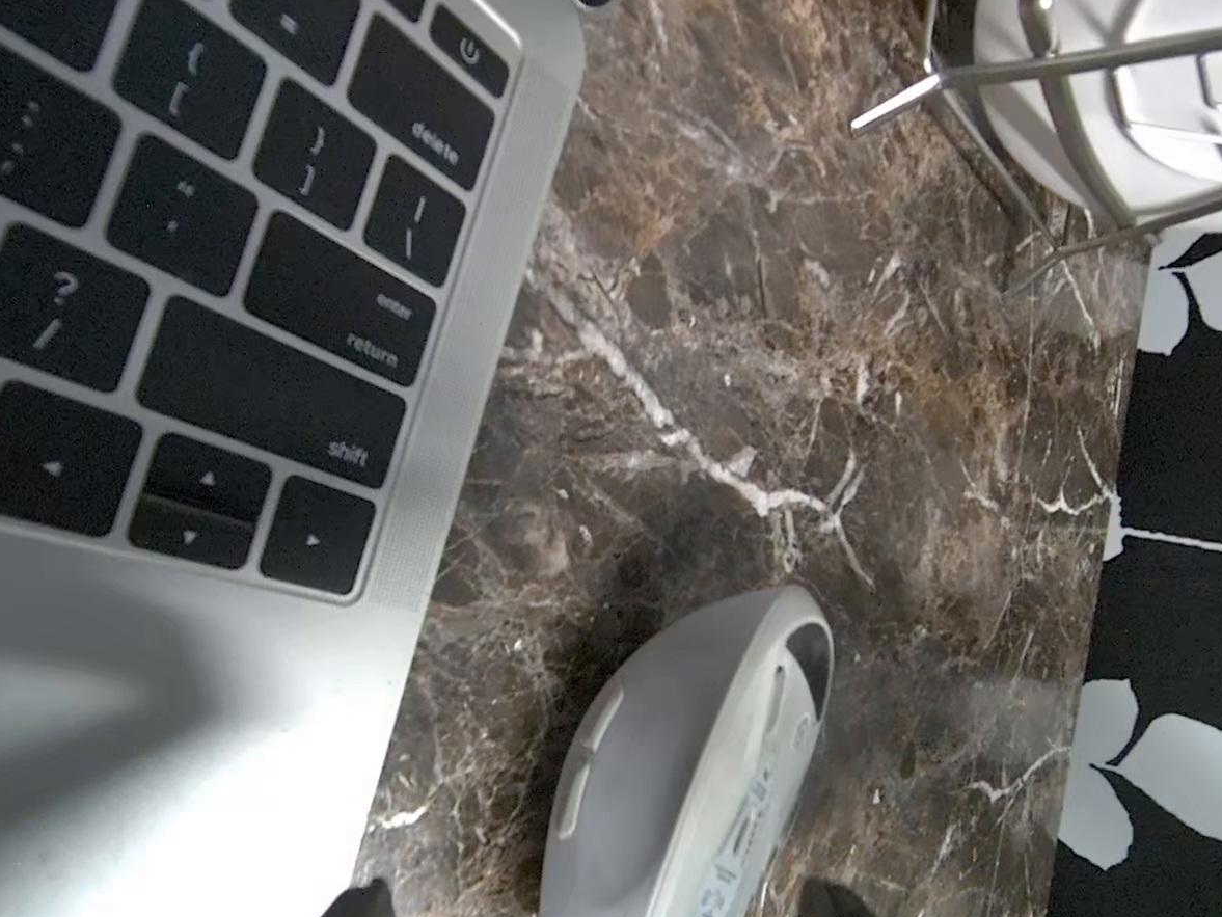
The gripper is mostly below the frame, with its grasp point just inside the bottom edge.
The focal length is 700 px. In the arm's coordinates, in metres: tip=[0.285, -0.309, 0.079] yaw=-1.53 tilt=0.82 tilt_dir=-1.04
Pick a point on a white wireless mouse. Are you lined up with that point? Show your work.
White wireless mouse: at (698, 734)
Where the gripper would land if it went straight down: (394, 770)
Offset right in the image ~ 0.049 m
Offset up in the image ~ 0.003 m
Image right, in the arm's axes = (cos(yaw), sin(yaw)) = (cos(-1.53), sin(-1.53)) = (0.041, -0.999)
Image up, in the arm's axes = (-sin(yaw), cos(yaw)) = (0.999, 0.041)
Move = offset right * image right + offset up * image up = 0.049 * (0.041, -0.999) + 0.003 * (0.999, 0.041) = (0.005, -0.049) m
New position = tip + move = (0.285, -0.309) + (0.005, -0.049) = (0.290, -0.358) m
Length of the move = sqrt(0.005**2 + (-0.049)**2) = 0.049 m
Lined up (within 0.02 m)? 0.049 >= 0.02, so no
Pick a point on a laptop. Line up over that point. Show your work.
Laptop: at (75, 203)
Where the gripper would land if it went straight down: (394, 770)
Offset right in the image ~ -0.044 m
Offset up in the image ~ 0.090 m
Image right, in the arm's axes = (cos(yaw), sin(yaw)) = (cos(-1.53), sin(-1.53)) = (0.041, -0.999)
Image up, in the arm's axes = (-sin(yaw), cos(yaw)) = (0.999, 0.041)
Move = offset right * image right + offset up * image up = -0.044 * (0.041, -0.999) + 0.090 * (0.999, 0.041) = (0.088, 0.048) m
New position = tip + move = (0.285, -0.309) + (0.088, 0.048) = (0.373, -0.261) m
Length of the move = sqrt(0.088**2 + 0.048**2) = 0.100 m
Lined up before the move (within 0.02 m)? 0.100 >= 0.02, so no
